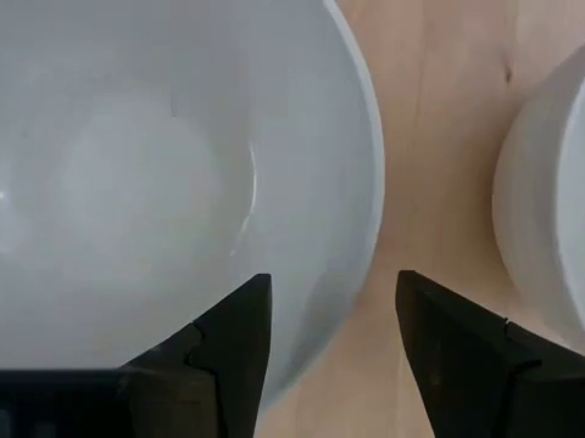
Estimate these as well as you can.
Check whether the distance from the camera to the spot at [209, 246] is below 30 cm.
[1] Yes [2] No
1
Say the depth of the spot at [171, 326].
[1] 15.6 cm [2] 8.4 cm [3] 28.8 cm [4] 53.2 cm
1
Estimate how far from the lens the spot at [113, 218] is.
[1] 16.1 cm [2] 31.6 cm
1
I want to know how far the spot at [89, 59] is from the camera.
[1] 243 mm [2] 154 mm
2
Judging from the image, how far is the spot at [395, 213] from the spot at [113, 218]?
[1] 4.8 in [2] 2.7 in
1
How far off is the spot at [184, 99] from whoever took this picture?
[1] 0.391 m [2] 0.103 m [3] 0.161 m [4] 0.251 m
3
